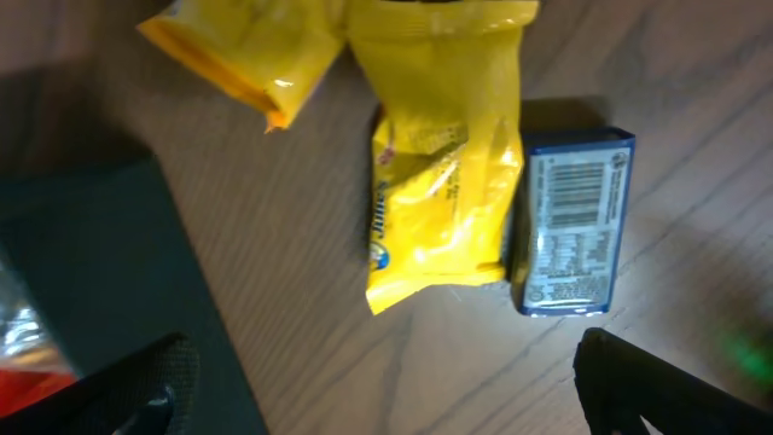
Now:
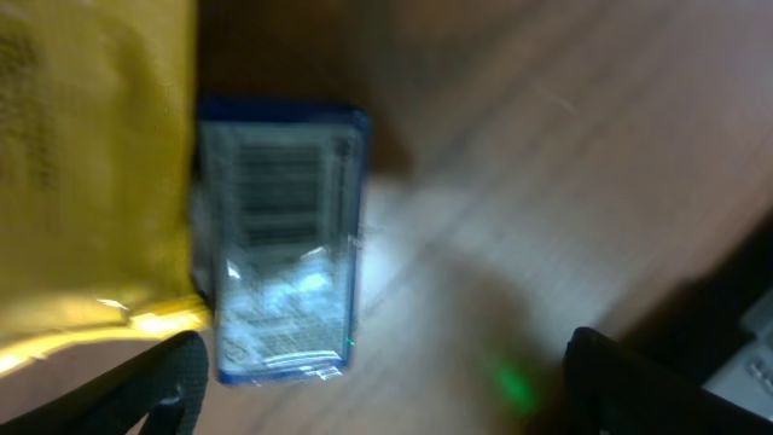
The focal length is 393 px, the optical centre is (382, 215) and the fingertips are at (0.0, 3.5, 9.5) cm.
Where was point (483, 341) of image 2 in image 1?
[719, 309]
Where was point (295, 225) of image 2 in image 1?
[583, 213]
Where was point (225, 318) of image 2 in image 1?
[533, 272]
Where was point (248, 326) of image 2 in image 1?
[546, 279]
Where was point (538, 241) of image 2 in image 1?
out of view
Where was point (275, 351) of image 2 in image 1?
[561, 296]
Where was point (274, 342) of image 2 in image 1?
[561, 290]
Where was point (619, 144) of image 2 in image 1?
out of view
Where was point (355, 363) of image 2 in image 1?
[611, 308]
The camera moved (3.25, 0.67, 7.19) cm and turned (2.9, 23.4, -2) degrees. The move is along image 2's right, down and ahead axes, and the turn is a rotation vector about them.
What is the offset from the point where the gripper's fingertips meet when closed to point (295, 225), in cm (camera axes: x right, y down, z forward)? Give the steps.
Match in image 1: (583, 213)
Lens distortion: small
With the camera's turn undone = (583, 213) rotated by (-2.9, -23.4, 2) degrees = (407, 236)
Parallax in x = 407 − 295 = 112 px
Pixels from centre = 407 − 382 = 25 px
Depth = (focal length × move right − pixels from centre × move ahead) / parallax = (393 × 3.25 − 25 × 7.19) / 112 = (1277.25 − 179.75) / 112 = 1097.5 / 112 = 9.8 cm
Right of the camera = (x − centre x) × depth / focal length = (295 − 382) × 9.8 / 393 = -2.2 cm
Down from the camera = (y − centre y) × depth / focal length = (225 − 215) × 9.8 / 393 = 0.2 cm
From the fingertips = (right, down, depth) − fingertips = (-2.2, 0.2, 9.8) − (0.0, 3.5, 9.5) = (-2.2, -3.3, 0.3) cm
Between the fingers? no
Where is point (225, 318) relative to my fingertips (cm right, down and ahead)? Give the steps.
Match in image 1: (533, 272)
Lens distortion: small
With the camera's turn undone = (533, 272) rotated by (-2.9, -23.4, 2) degrees = (364, 291)
Parallax in x = 364 − 225 = 139 px
Pixels from centre = 364 − 382 = -18 px
Depth = (focal length × move right − pixels from centre × move ahead) / parallax = (393 × 3.25 − (-18) × 7.19) / 139 = (1277.25 − (-129.42)) / 139 = 1406.67 / 139 = 10.1 cm
Right of the camera = (x − centre x) × depth / focal length = (225 − 382) × 10.1 / 393 = -4.0 cm
Down from the camera = (y − centre y) × depth / focal length = (318 − 215) × 10.1 / 393 = 2.6 cm
From the fingertips = (right, down, depth) − fingertips = (-4.0, 2.6, 10.1) − (0.0, 3.5, 9.5) = (-4.0, -0.9, 0.6) cm
Between the fingers? maybe
